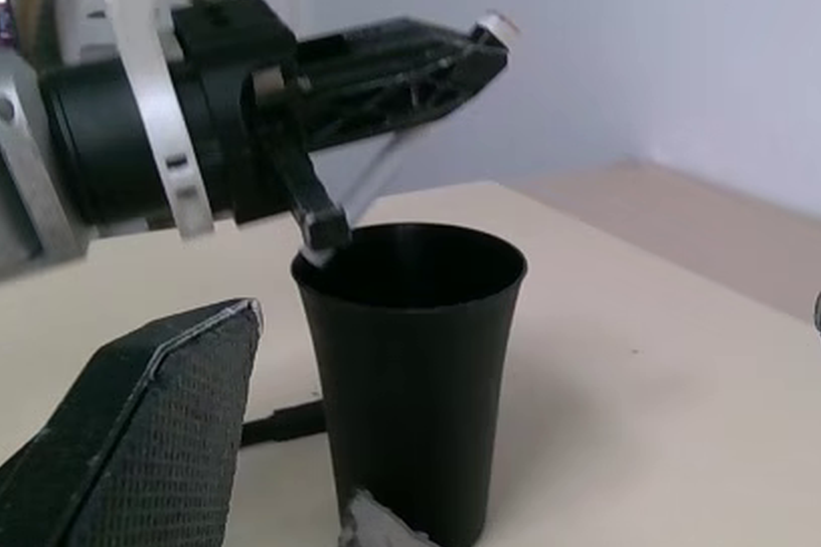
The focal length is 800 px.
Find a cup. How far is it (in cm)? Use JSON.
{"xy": [393, 393], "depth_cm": 25.9}
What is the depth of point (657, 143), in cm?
85.4
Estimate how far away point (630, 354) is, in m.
0.458
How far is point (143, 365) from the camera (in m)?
0.072
